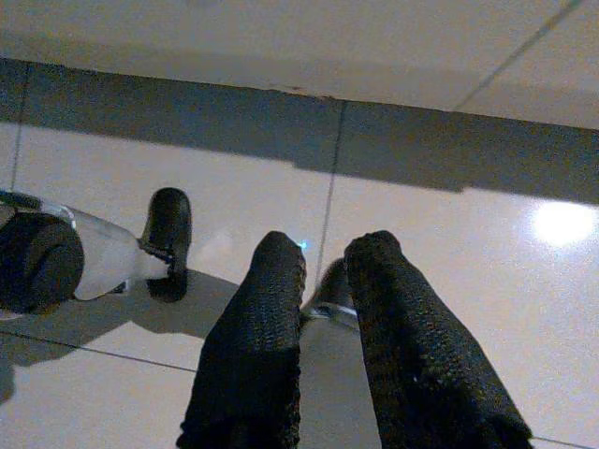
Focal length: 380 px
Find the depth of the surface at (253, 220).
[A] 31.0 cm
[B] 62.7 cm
B
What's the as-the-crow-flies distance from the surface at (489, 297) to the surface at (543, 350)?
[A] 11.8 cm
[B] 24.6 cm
A
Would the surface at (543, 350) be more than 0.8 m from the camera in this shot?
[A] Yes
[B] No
B
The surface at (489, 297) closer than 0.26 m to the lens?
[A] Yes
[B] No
B
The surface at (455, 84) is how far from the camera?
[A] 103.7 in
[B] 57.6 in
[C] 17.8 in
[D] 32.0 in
C
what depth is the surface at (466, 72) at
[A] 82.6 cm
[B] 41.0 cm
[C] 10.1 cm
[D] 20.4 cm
B
